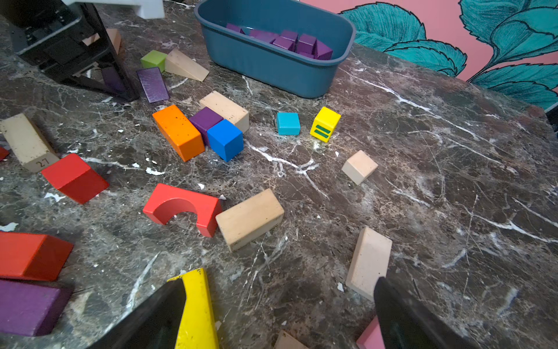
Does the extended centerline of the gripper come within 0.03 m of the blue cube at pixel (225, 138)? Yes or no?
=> No
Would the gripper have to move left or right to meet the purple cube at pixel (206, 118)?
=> Left, judging by the image.
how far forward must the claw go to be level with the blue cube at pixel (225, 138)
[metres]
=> 0.159 m from the fingertips.
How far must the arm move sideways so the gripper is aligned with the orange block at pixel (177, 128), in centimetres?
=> Approximately 11.7 cm to the left.
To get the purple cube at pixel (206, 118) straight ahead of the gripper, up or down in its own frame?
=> It's up in the gripper's frame.
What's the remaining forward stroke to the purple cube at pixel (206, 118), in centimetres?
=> The purple cube at pixel (206, 118): 18.3 cm.
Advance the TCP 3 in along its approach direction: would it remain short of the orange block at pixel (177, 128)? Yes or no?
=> Yes
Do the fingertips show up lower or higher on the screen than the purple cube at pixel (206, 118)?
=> The fingertips are lower in the image.
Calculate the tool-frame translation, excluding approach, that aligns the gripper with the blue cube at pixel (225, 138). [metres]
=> It's 0.061 m to the left and 0.026 m up.
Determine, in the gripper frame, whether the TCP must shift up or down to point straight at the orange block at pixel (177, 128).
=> It's up in the gripper's frame.
